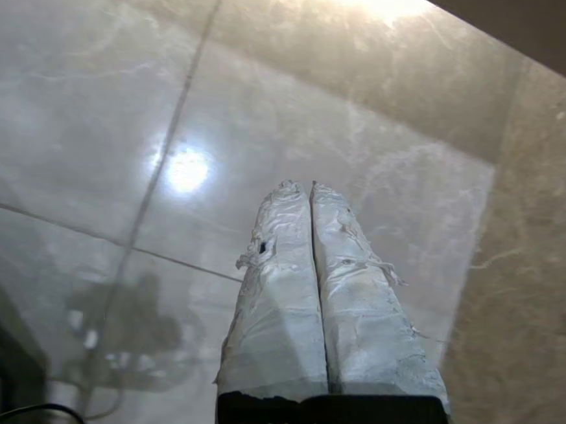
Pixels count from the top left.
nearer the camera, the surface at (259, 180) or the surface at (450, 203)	The surface at (259, 180).
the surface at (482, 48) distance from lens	74.4 centimeters.
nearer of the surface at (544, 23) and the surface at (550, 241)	The surface at (544, 23).
